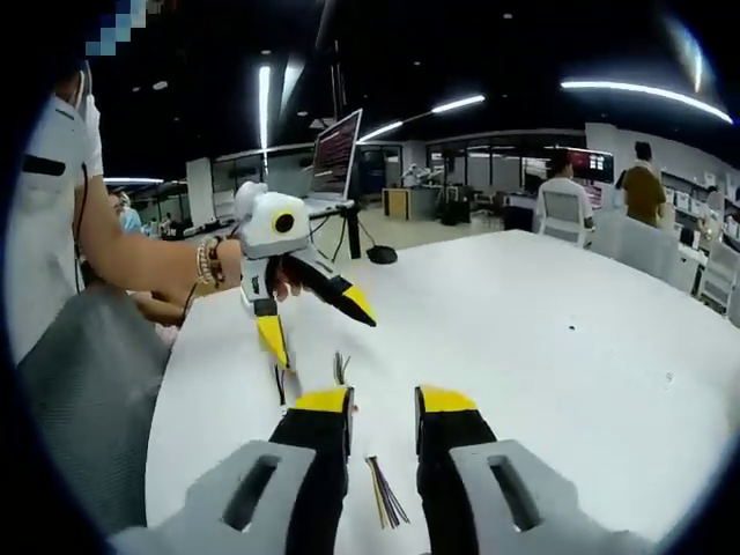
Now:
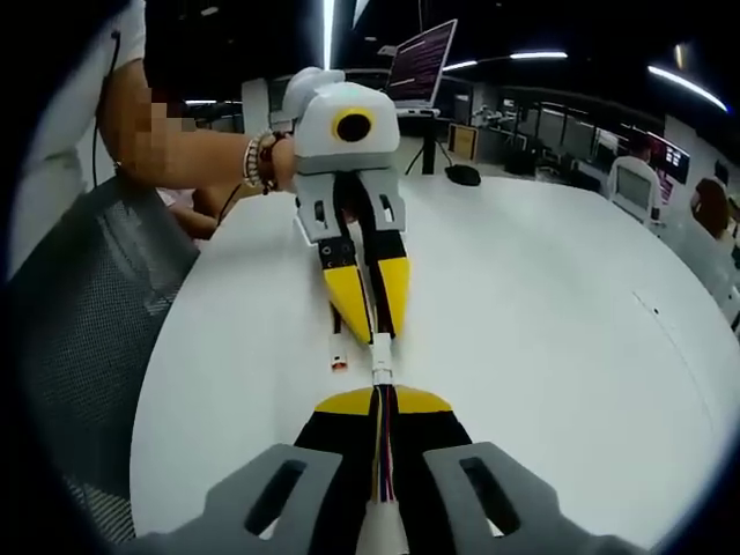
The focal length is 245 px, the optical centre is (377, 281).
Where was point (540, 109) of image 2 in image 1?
[466, 155]
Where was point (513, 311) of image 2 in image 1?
[413, 371]
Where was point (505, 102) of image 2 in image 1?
[433, 156]
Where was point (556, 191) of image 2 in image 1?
[479, 242]
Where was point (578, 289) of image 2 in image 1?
[479, 337]
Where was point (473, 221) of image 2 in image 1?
[386, 300]
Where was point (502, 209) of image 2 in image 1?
[414, 281]
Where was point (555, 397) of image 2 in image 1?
hidden
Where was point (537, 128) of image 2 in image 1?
[465, 175]
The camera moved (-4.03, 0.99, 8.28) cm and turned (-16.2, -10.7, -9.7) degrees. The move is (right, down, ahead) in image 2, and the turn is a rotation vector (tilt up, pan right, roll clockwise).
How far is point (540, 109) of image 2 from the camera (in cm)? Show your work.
Match in image 1: (466, 155)
Lens distortion: too large to triangulate
Depth by eye ≈ 312.5 cm
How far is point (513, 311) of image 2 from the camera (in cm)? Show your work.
Match in image 1: (413, 371)
Lens distortion: too large to triangulate
Depth by eye ≈ 19.2 cm
